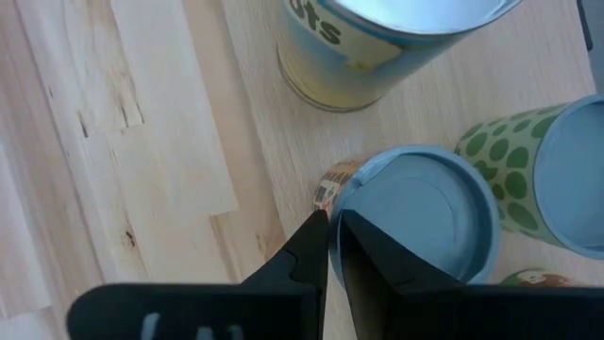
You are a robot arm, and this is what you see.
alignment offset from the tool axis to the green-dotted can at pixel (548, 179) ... 8.4 cm to the right, then 1.1 cm up
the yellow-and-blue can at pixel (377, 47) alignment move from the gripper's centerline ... 0.8 cm to the right, then 5.8 cm up
